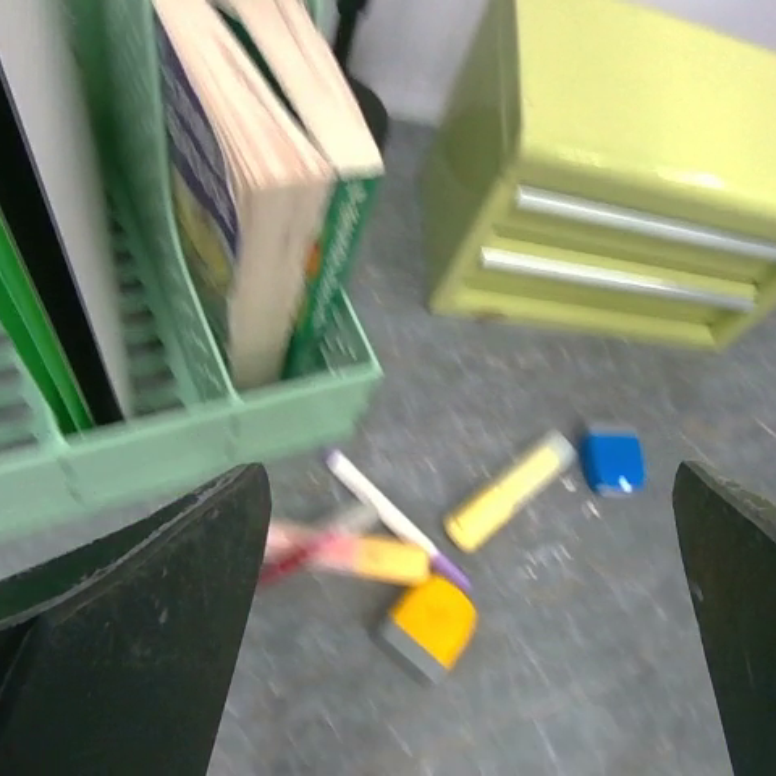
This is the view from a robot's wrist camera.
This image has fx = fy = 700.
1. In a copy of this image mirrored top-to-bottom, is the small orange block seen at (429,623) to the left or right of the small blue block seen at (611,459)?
left
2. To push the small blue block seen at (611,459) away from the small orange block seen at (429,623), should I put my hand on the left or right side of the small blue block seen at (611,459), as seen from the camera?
left
